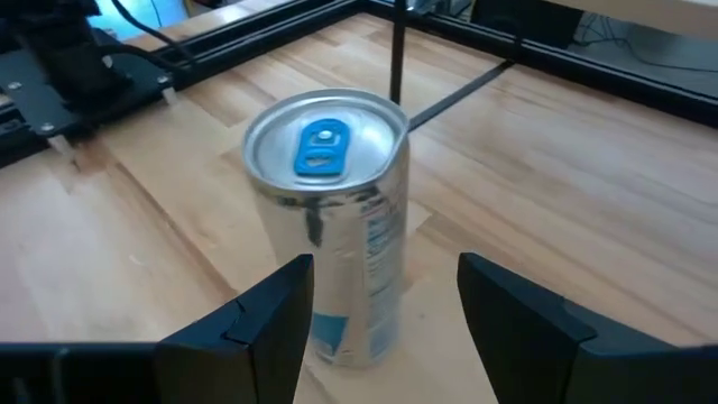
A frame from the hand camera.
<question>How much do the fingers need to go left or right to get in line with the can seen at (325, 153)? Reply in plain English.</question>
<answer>From here, 19 millimeters to the left.</answer>
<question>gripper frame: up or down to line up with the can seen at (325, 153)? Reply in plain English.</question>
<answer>You'd move up.</answer>
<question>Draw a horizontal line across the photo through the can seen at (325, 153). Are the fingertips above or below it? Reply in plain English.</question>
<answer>In the photo, the fingertips are below the can seen at (325, 153).</answer>
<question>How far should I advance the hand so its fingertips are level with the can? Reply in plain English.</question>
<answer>Around 8 millimeters forward.</answer>
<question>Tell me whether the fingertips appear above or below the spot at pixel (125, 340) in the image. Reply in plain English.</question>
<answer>The fingertips appear above the spot at pixel (125, 340) in the image.</answer>
